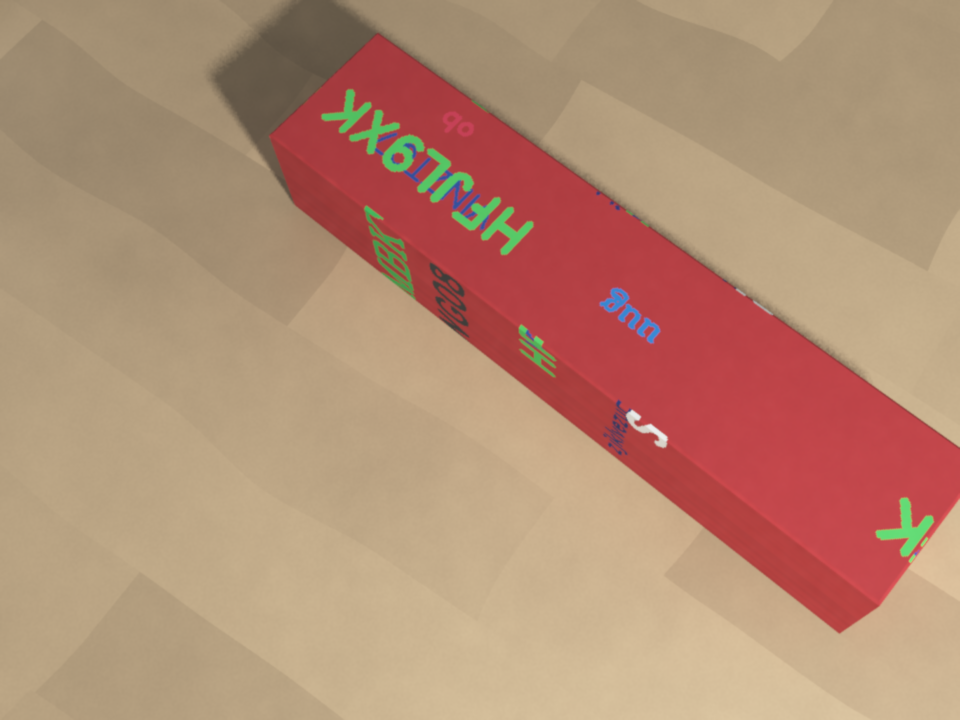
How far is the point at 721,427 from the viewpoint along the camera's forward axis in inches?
10.77

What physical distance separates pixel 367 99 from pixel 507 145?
39 mm

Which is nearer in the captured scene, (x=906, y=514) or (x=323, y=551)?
(x=906, y=514)

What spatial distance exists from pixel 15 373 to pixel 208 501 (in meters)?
0.067

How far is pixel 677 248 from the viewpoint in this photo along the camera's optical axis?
291 mm

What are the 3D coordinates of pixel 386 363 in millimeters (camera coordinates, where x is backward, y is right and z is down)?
(-324, -25, 1)

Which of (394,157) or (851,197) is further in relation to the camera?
(851,197)

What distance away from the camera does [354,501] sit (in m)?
0.310

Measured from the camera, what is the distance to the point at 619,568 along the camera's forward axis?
30.1 cm

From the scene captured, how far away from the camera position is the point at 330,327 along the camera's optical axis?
329 millimetres

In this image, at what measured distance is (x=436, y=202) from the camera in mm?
298

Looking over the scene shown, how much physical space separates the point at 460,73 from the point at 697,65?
7.0cm

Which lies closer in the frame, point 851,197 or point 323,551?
point 323,551

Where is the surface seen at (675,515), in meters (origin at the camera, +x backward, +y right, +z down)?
(-0.305, 0.050, 0.039)

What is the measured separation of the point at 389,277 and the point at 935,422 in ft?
0.490

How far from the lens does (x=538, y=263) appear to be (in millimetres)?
291

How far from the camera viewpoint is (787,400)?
27.5 centimetres
